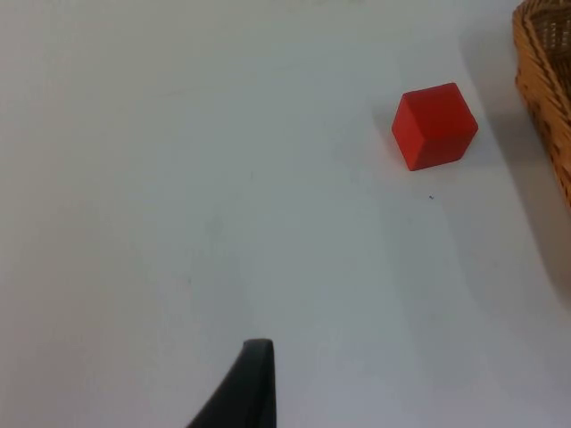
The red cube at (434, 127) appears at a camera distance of 43.7 centimeters.
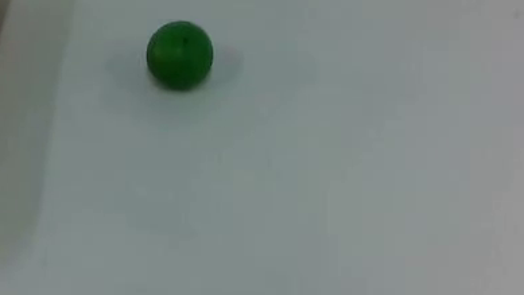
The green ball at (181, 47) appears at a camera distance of 52.2 centimeters.
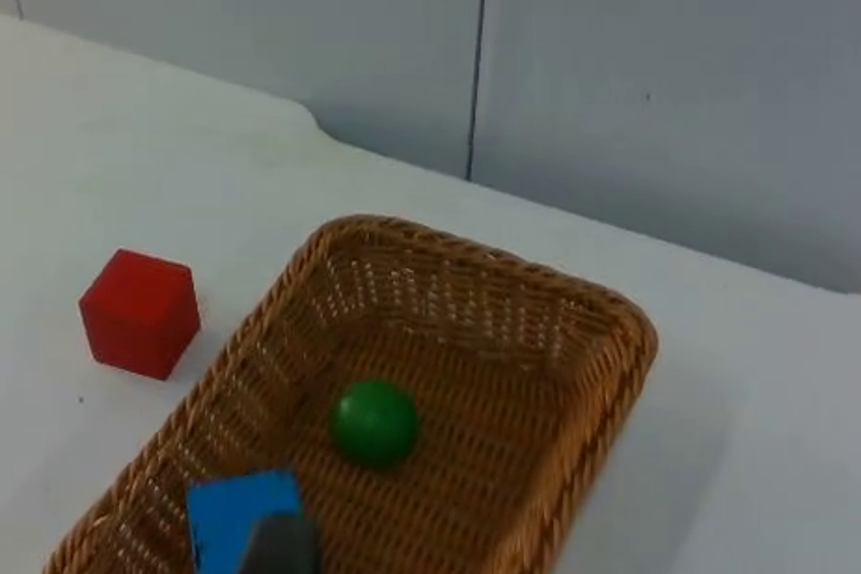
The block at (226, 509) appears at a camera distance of 49.8 centimeters.
